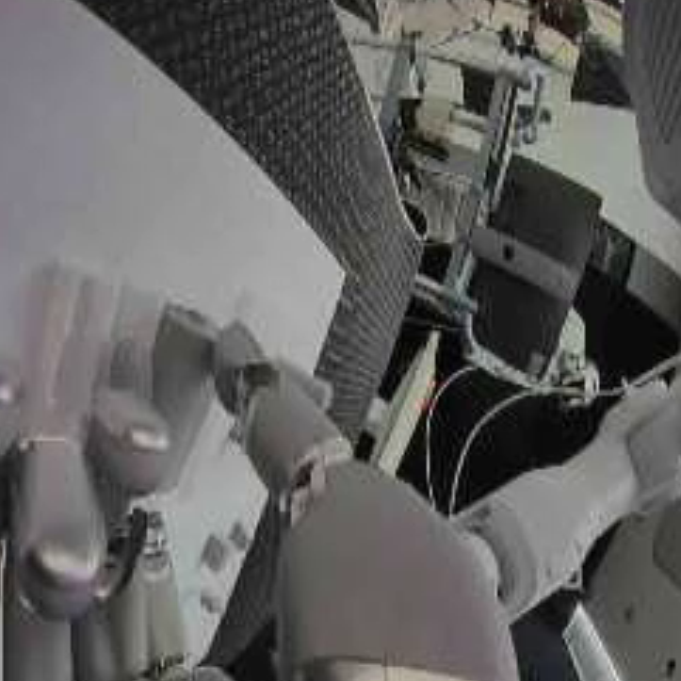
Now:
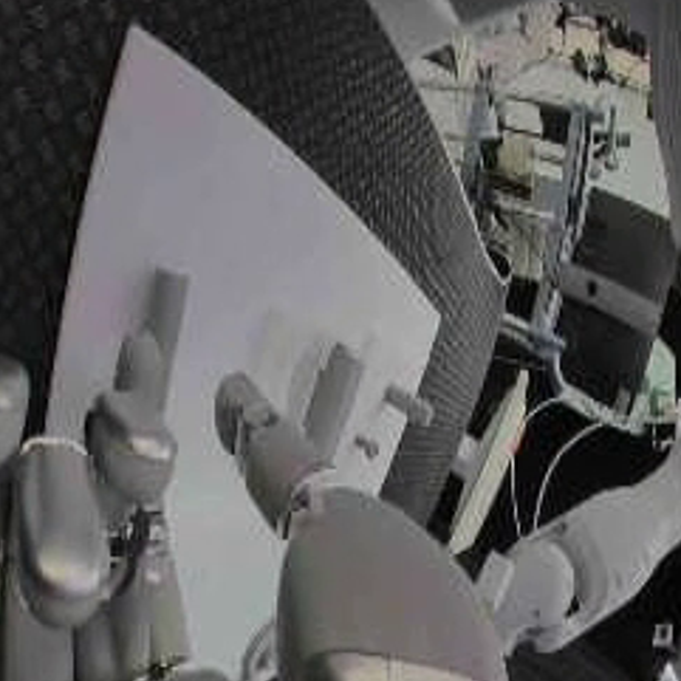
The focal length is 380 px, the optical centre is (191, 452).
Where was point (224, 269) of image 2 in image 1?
out of view
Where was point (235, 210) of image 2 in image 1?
out of view
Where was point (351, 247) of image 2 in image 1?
[210, 172]
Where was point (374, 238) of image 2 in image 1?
[249, 163]
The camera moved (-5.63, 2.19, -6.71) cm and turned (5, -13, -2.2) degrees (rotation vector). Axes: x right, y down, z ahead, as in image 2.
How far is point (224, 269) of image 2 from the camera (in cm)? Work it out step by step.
In image 1: out of view, so can't triangulate
Estimated depth ≈ 16.9 cm
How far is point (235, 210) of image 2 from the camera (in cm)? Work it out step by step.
In image 1: out of view, so can't triangulate
Estimated depth ≈ 15.9 cm
